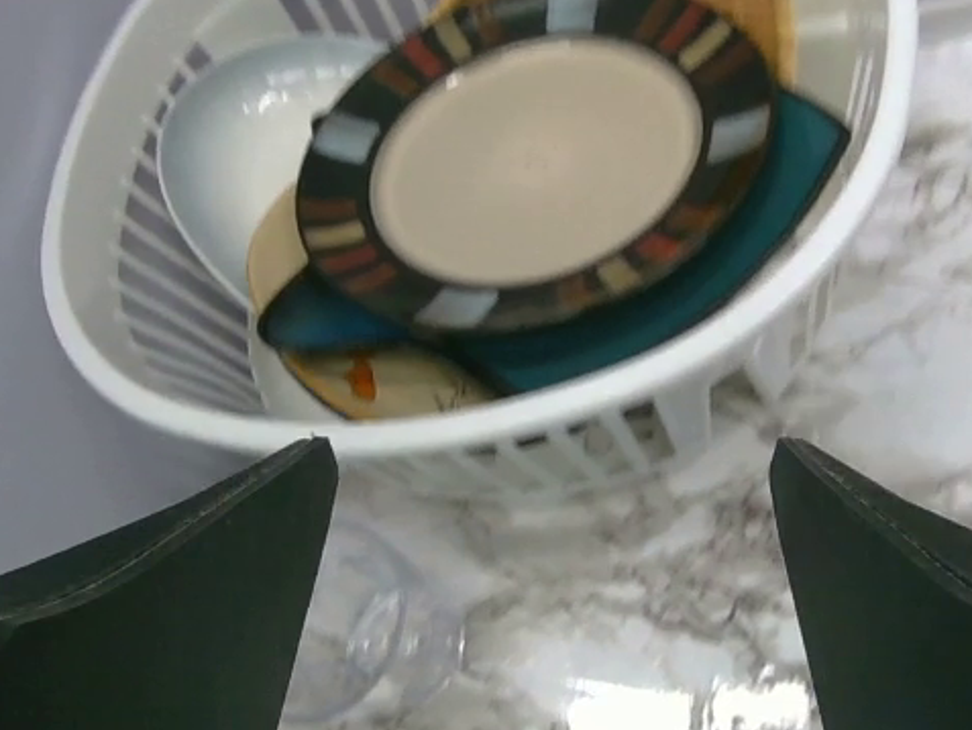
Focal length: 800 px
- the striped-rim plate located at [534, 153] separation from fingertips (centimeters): 26.0
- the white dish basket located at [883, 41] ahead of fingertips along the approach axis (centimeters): 20.7
